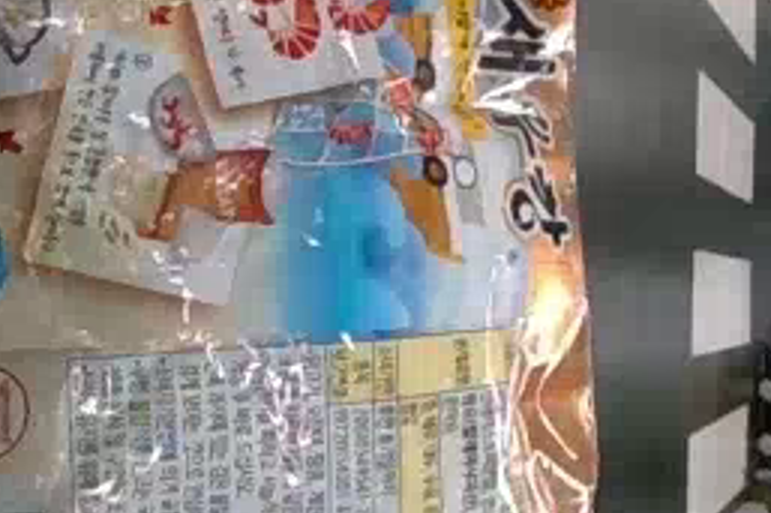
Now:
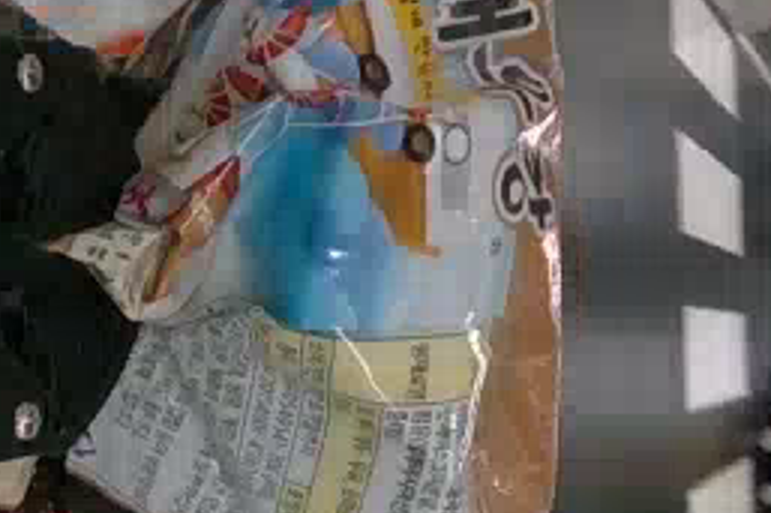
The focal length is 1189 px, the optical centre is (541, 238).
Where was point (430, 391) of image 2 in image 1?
moved
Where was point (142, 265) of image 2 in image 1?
out of view
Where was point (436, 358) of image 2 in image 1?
moved
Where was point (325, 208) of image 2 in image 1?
moved
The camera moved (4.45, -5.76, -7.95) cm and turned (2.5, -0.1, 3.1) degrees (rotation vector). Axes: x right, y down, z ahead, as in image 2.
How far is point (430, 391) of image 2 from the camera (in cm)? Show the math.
Match in image 1: it moved, so can't triangulate
Depth by eye ≈ 14.3 cm
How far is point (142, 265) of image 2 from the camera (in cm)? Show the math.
Match in image 1: out of view, so can't triangulate
Depth by eye ≈ 14.1 cm
